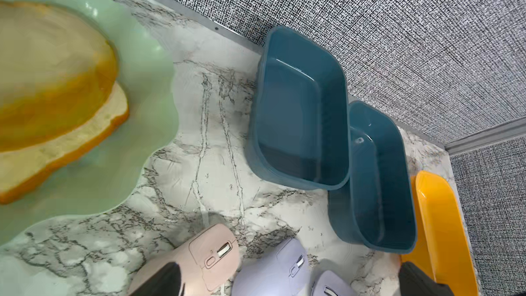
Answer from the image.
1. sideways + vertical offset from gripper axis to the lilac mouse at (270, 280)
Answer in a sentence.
The alignment correction needed for the lilac mouse at (270, 280) in the end effector's frame is 16 mm left and 156 mm down.
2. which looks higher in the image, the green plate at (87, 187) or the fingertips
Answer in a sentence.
The green plate at (87, 187) is higher in the image.
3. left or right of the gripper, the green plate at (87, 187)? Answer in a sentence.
For alignment with the green plate, the direction of travel is left.
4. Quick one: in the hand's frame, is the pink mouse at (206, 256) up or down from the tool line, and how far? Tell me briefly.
Move 108 mm down.
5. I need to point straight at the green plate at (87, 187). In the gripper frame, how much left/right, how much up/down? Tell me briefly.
It's 175 mm left and 31 mm down.
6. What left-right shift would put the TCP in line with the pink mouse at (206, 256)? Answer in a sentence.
With respect to the gripper tips, the lateral displacement of the pink mouse at (206, 256) is 80 mm left.
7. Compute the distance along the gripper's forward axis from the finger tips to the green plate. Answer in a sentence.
Only counting the approach direction, the green plate is forward of the fingertip plane by 98 mm.
